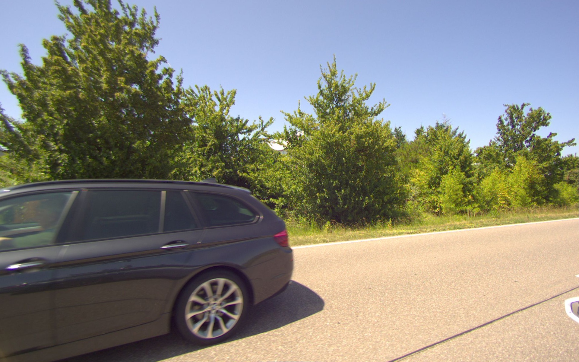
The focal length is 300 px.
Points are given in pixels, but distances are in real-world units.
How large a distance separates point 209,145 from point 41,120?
7018mm

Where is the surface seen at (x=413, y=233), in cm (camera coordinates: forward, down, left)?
(882, 144, -362)

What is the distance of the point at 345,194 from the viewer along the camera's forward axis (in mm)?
12561

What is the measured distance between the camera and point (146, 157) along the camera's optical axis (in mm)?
9009

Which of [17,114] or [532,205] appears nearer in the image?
[17,114]

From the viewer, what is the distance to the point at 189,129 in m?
10.2

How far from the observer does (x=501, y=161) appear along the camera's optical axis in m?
25.3

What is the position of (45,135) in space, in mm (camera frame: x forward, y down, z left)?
(8397, -1305, 6964)

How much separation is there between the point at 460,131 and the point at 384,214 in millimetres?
28238

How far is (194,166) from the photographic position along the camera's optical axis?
44.1 feet

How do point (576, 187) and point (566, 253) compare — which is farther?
point (576, 187)

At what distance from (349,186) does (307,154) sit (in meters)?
2.62

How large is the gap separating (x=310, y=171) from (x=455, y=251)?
6656 millimetres

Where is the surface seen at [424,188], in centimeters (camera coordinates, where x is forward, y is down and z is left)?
(1984, 31, -888)

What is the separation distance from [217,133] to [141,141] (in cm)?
681

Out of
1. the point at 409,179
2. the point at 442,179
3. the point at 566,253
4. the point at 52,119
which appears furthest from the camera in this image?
the point at 409,179

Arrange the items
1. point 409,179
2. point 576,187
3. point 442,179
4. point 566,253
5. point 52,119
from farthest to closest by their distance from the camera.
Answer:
point 576,187 → point 409,179 → point 442,179 → point 52,119 → point 566,253

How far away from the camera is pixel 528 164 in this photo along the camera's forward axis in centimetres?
2219

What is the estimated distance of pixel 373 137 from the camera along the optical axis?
13.6m

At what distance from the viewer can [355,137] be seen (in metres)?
12.5

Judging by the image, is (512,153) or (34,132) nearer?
(34,132)

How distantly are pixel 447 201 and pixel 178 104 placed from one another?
14.9 metres

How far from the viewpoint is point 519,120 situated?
24.4 m
